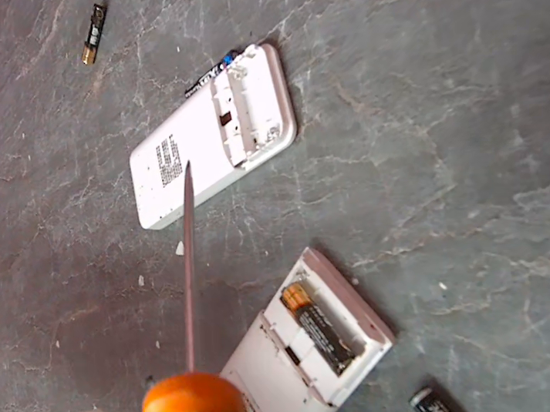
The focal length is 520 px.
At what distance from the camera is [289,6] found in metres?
0.28

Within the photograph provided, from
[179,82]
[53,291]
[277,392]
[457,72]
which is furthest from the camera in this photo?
[53,291]

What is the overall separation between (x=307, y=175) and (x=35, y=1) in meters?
0.40

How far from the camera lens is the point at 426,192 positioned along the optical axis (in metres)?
0.22

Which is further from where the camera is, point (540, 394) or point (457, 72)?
point (457, 72)

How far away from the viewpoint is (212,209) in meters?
0.30

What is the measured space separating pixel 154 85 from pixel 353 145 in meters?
0.17

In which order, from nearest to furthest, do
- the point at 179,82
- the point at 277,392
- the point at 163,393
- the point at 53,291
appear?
1. the point at 163,393
2. the point at 277,392
3. the point at 179,82
4. the point at 53,291

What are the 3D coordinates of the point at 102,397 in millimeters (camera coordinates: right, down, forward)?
(-133, 138, 376)

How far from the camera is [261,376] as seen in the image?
24.9 centimetres

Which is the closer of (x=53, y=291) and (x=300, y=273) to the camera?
(x=300, y=273)

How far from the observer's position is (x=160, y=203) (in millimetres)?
313

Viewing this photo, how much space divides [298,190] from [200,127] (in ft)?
0.22

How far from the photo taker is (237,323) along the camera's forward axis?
0.940 feet

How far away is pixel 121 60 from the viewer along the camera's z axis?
385 mm

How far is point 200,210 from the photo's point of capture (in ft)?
1.02

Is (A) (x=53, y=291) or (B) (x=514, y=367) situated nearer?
(B) (x=514, y=367)

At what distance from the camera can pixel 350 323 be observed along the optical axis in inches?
8.90

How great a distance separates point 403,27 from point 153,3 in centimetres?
19.8

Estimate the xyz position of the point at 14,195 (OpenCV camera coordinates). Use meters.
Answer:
(-0.280, -0.011, 0.521)

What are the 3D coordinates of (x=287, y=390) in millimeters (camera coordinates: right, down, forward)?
(4, 79, 238)

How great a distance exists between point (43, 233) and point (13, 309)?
0.10 meters

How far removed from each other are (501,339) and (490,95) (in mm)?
83
